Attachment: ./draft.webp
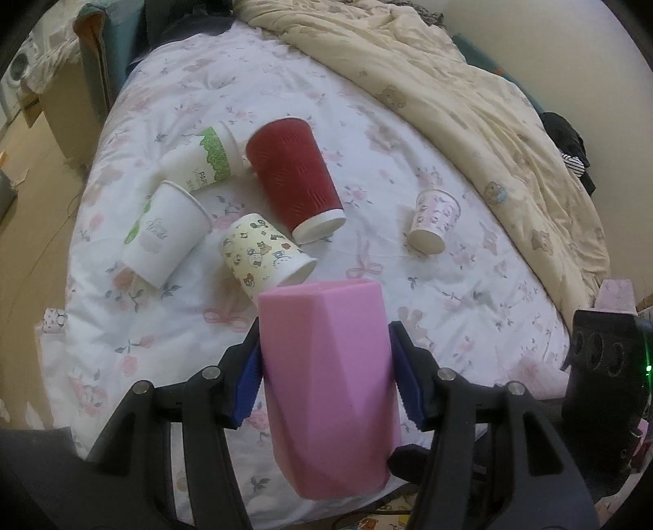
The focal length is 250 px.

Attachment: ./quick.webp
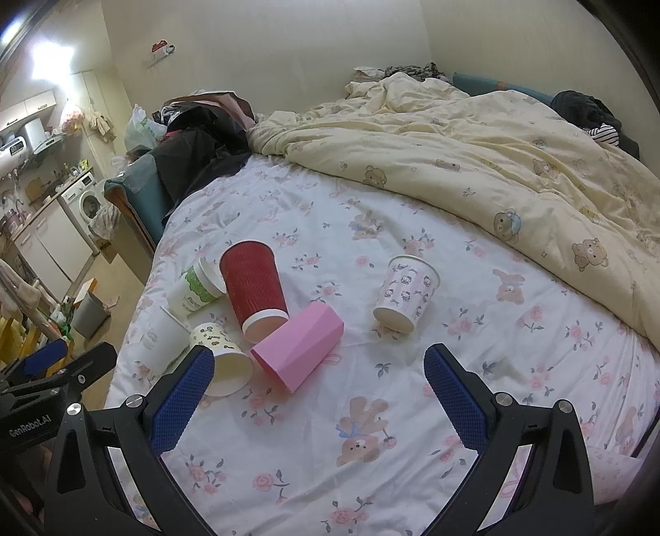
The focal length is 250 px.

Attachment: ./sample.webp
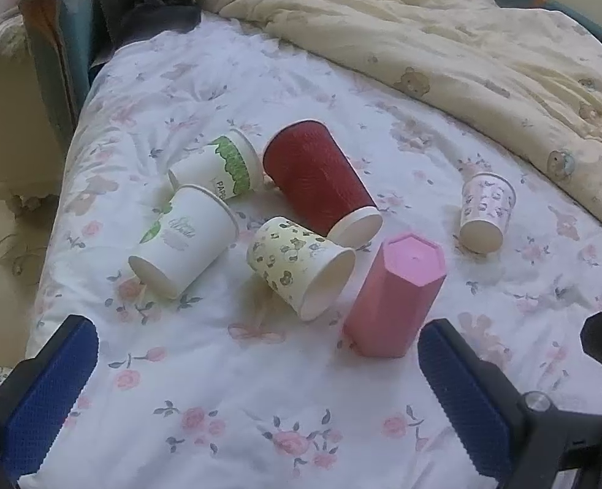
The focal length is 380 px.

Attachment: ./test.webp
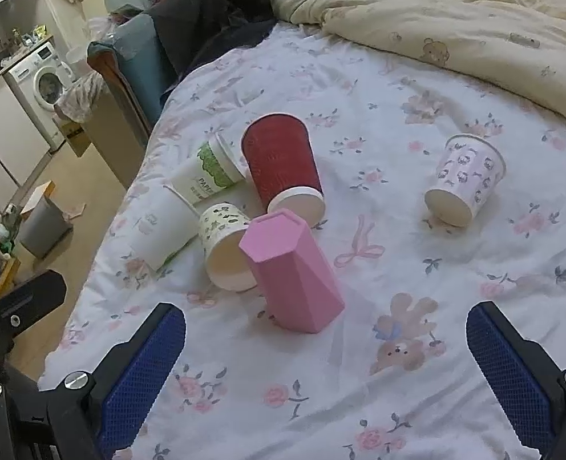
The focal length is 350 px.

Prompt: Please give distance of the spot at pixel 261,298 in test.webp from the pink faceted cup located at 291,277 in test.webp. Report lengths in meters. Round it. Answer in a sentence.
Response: A straight line from the spot at pixel 261,298 in test.webp to the pink faceted cup located at 291,277 in test.webp would be 0.09m long.

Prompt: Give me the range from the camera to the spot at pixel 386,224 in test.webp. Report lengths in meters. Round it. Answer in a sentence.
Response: The spot at pixel 386,224 in test.webp has a depth from the camera of 0.34m.

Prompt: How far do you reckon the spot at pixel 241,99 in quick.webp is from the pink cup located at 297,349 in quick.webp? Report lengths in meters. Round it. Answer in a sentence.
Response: The estimated distance from the pink cup located at 297,349 in quick.webp to the spot at pixel 241,99 in quick.webp is 1.30m.

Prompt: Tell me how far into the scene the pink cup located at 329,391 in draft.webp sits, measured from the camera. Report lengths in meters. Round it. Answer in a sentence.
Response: The camera is separated from the pink cup located at 329,391 in draft.webp by 0.07m.

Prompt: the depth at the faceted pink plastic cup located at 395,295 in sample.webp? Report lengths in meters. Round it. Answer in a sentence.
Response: In camera coordinates, the faceted pink plastic cup located at 395,295 in sample.webp has a depth of 0.26m.

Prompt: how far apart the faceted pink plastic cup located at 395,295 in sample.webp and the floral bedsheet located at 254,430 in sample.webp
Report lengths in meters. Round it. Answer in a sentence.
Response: The straight-line distance between the faceted pink plastic cup located at 395,295 in sample.webp and the floral bedsheet located at 254,430 in sample.webp is 0.14m.

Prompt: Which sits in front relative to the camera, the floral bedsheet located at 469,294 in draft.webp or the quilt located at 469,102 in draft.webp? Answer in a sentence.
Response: From the camera's viewpoint, the closer of the floral bedsheet located at 469,294 in draft.webp and the quilt located at 469,102 in draft.webp is the floral bedsheet.

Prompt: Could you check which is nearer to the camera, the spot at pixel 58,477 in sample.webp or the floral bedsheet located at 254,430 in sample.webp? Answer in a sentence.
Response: Of the spot at pixel 58,477 in sample.webp and the floral bedsheet located at 254,430 in sample.webp, the lower depth value goes to the spot at pixel 58,477 in sample.webp.

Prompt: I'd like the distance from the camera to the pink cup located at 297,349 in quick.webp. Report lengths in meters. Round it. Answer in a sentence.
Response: Measured from the camera, the pink cup located at 297,349 in quick.webp is 0.24m away.

